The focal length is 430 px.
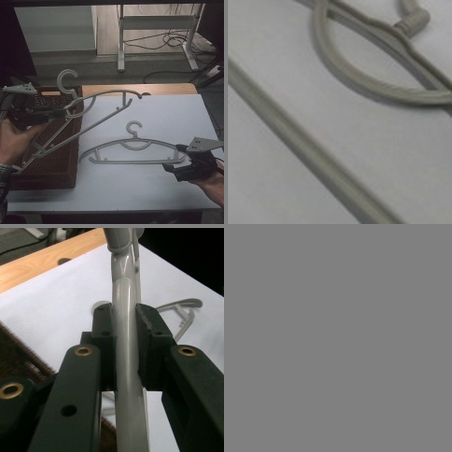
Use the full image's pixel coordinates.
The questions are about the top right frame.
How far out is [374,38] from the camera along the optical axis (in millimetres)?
295

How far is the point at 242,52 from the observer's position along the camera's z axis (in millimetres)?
284

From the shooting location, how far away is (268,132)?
0.817 ft

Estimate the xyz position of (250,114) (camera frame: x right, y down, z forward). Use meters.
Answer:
(-0.055, 0.002, 0.255)

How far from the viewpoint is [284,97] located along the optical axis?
264mm

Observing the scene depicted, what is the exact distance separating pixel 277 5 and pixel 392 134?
0.438 feet

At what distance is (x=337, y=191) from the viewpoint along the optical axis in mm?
229

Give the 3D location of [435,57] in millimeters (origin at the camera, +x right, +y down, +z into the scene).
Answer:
(62, -36, 290)

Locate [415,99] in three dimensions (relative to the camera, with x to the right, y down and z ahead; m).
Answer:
(0.044, -0.008, 0.260)

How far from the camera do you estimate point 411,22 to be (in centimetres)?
29.3

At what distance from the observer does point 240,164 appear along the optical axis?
9.30 inches

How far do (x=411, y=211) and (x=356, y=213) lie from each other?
0.029 metres

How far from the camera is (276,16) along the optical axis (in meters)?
0.305

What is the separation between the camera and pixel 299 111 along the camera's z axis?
0.259 metres

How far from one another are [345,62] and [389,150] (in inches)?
2.59
